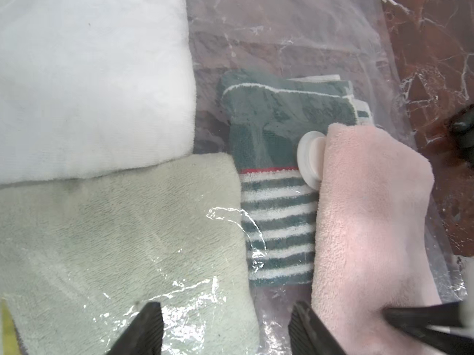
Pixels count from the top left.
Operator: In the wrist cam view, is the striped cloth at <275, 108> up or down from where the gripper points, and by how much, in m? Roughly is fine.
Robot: up 0.04
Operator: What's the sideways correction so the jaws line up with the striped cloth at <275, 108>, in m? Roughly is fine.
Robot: right 0.05
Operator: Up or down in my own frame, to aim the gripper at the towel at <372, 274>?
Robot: down
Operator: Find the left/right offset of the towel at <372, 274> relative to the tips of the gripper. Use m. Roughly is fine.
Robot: right 0.12
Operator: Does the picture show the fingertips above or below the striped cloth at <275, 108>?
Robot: below
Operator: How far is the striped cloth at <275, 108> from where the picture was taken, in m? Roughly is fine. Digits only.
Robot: 0.23
